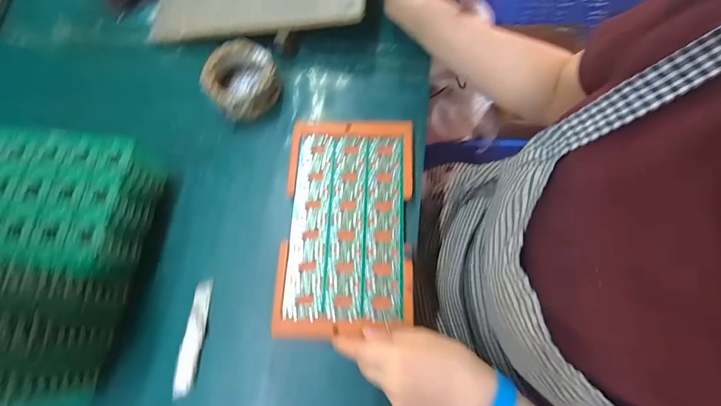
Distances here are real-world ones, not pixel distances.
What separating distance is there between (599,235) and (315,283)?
24.7cm

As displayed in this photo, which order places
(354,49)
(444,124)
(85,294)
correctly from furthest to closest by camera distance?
(444,124) → (354,49) → (85,294)

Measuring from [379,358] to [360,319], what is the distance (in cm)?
5.2

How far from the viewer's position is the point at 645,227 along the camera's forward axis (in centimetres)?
20.0

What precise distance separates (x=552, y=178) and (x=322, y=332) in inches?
9.53

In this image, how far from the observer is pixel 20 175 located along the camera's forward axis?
0.330 meters

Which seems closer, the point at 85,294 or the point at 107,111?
the point at 85,294

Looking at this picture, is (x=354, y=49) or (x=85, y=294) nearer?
(x=85, y=294)

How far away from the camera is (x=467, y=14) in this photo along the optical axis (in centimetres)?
40.0

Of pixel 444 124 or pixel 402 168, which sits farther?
pixel 444 124

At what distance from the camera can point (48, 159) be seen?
33.4 centimetres

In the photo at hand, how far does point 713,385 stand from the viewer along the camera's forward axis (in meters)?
0.161

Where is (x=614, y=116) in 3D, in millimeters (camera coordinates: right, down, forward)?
(172, -58, 231)

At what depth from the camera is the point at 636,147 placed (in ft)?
0.717

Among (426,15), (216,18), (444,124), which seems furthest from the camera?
(444,124)

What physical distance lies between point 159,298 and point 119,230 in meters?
0.108

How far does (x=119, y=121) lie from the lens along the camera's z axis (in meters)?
0.495

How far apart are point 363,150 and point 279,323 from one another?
0.207 m

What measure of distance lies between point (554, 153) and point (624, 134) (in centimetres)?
4.5

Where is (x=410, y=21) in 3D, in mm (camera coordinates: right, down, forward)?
(62, -224, 422)

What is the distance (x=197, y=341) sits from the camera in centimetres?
34.4

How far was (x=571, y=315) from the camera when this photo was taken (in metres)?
0.206

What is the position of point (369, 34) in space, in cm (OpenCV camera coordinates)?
(1.1, -22.6, 45.8)
